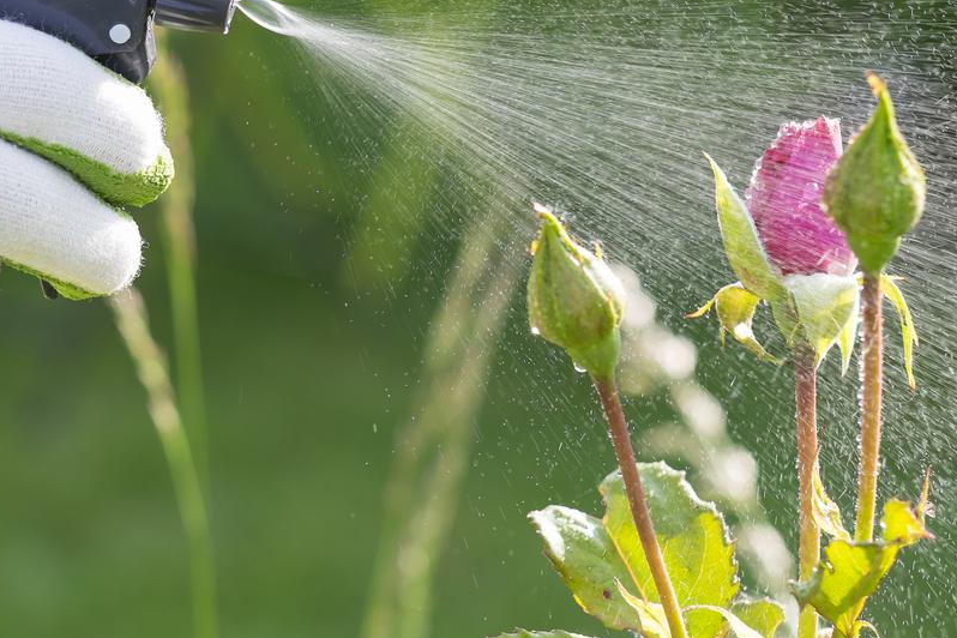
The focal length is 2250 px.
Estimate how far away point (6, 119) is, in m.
0.602
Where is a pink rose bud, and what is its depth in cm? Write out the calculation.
Location: (799, 200)
Opposite edges: (794, 122), (804, 272)
Apparent size = sqrt((804 - 794)**2 + (272 - 122)**2) = 150 px
Actual size ~ 3.3 cm
Distance = focal length * actual size / apparent size = 2250 * 3.3 / 150 = 49.5 cm
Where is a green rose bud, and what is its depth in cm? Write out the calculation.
Location: (876, 187)
Opposite edges: (871, 271), (882, 80)
Apparent size = sqrt((882 - 871)**2 + (271 - 80)**2) = 191 px
Actual size ~ 3.8 cm
Distance = focal length * actual size / apparent size = 2250 * 3.8 / 191 = 44.8 cm
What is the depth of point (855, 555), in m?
0.456
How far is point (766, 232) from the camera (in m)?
0.493
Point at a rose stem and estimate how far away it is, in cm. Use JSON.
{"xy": [870, 439], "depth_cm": 47.7}
